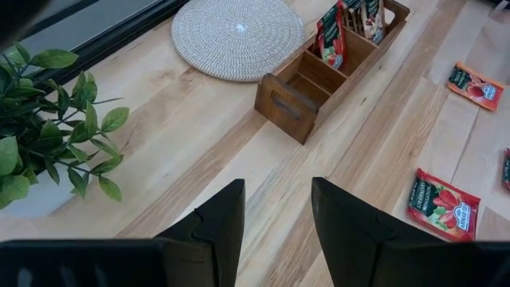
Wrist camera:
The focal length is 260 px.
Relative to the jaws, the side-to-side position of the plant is 170 mm left.
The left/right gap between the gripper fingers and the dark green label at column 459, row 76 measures 298 mm right.
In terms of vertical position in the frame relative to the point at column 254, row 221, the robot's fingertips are further up.
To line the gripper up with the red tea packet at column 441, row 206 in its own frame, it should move 198 mm right and 107 mm down.
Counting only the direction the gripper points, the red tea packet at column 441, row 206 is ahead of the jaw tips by 151 mm.
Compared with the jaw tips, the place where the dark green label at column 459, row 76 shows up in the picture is higher.
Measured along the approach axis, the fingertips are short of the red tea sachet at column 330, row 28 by 248 mm.
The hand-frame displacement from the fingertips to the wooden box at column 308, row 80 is 59 mm right, 19 mm up and 257 mm forward.
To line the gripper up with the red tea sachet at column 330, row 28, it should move 79 mm right and 83 mm up.
